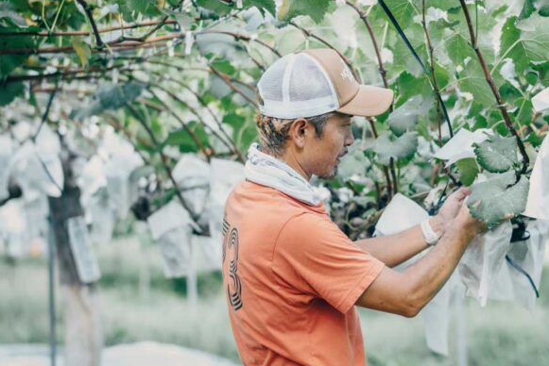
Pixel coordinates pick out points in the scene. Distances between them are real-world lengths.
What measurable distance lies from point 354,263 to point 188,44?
36.7 inches

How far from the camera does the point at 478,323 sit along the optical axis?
8605 mm

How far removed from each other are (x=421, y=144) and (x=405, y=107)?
1.63ft

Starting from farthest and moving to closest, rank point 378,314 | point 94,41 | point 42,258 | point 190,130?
point 42,258 > point 378,314 > point 190,130 > point 94,41

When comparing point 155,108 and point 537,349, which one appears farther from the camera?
point 537,349

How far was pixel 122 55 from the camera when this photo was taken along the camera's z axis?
2.65 meters

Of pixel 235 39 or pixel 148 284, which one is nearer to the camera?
pixel 235 39

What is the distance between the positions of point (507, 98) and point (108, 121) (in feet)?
7.13

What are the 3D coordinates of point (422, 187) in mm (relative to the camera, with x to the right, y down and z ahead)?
(427, 13, 2280)

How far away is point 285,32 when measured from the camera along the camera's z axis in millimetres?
2387

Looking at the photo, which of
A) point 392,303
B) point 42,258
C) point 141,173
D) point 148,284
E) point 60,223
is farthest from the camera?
point 42,258

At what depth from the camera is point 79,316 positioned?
463cm

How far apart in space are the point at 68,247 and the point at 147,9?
288cm

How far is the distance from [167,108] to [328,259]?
143 cm

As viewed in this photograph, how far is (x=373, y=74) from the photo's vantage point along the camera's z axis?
2.33 metres

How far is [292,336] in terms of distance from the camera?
1.68 meters

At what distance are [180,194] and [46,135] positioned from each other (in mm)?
980

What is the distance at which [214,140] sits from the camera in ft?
11.1

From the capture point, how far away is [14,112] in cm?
420

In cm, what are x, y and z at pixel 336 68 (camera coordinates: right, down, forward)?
(14, -26, 177)

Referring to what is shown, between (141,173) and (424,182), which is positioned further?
(141,173)

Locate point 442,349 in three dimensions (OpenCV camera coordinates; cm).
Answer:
(44, 44, 209)

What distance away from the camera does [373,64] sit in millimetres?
2336
